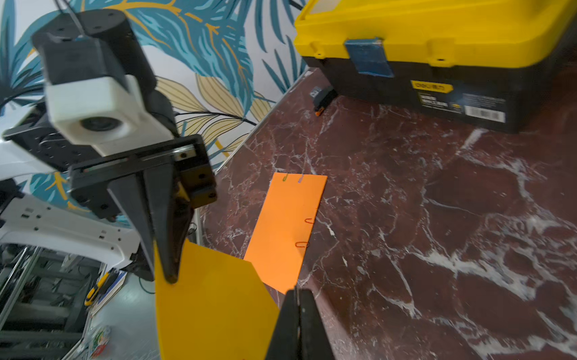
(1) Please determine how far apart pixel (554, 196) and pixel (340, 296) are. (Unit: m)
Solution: 0.272 m
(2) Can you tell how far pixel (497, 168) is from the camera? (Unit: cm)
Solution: 27.5 cm
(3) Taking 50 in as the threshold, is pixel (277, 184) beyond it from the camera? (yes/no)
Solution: no
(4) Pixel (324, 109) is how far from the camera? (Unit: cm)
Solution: 53.1 cm
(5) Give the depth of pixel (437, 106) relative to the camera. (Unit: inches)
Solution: 12.5 in
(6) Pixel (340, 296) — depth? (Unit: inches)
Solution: 13.2 in
